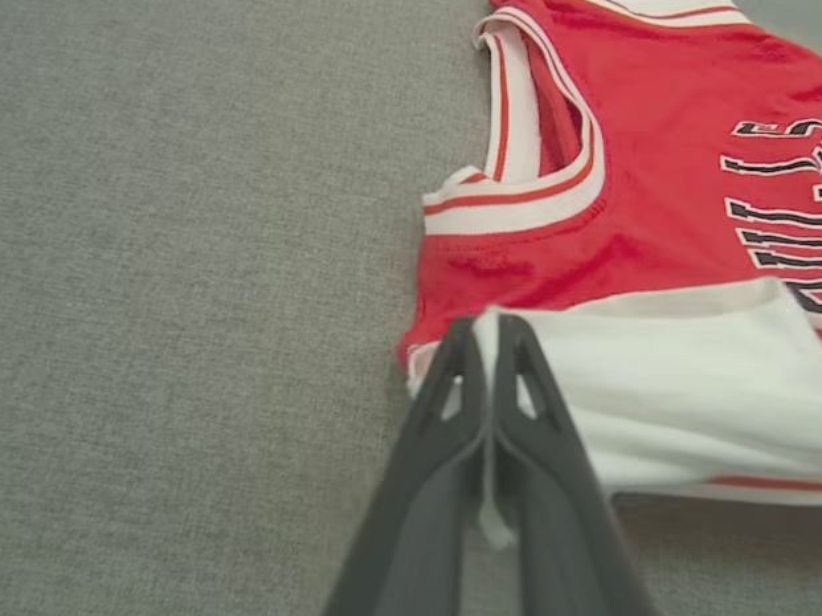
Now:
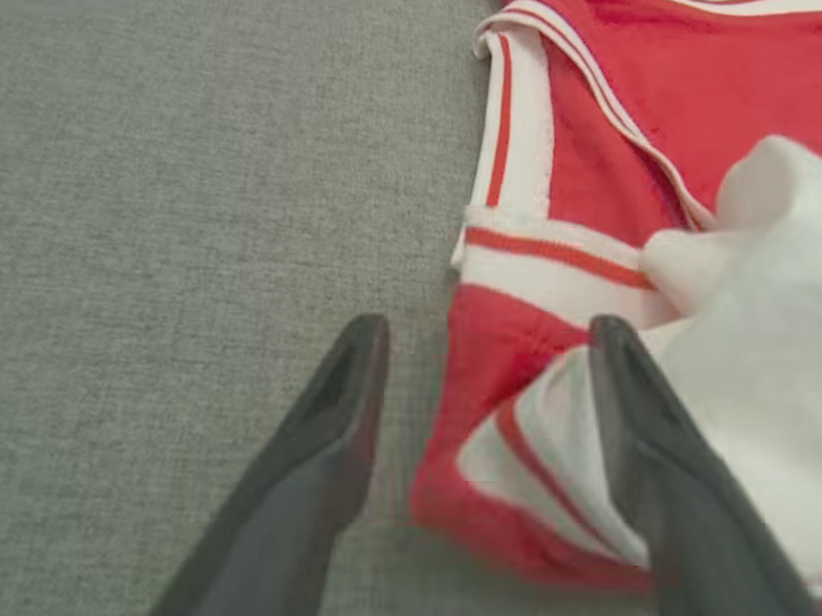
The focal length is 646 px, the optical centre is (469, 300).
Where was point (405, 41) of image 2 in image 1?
[460, 64]
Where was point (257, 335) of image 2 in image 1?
[350, 238]
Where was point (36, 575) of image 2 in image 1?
[218, 348]
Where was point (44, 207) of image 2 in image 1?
[221, 150]
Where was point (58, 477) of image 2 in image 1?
[231, 300]
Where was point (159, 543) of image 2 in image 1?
[288, 341]
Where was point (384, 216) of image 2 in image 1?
[436, 176]
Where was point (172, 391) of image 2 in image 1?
[298, 262]
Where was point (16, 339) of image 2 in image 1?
[206, 224]
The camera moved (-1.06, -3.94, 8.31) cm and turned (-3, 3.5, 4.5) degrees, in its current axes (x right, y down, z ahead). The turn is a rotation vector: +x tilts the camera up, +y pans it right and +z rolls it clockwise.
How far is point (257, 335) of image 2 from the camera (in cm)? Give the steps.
Match in image 1: (350, 238)
Lens distortion: small
Corrected for the turn = (350, 238) rotated by (3, -3.5, -4.5) degrees = (302, 214)
Disparity in y = 214 - 335 = -121 px
Pixels from centre = 214 - 300 = -86 px
Depth = (focal length * move down - pixels from centre * move ahead) / disparity = (646 * (-3.94) - (-86) * 8.31) / (-121) = (-2545.24 - (-714.66)) / (-121) = -1830.58 / (-121) = 15.1 cm
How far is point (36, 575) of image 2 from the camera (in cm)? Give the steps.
Match in image 1: (218, 348)
Lens distortion: too large to triangulate
Estimated depth: about 11.6 cm
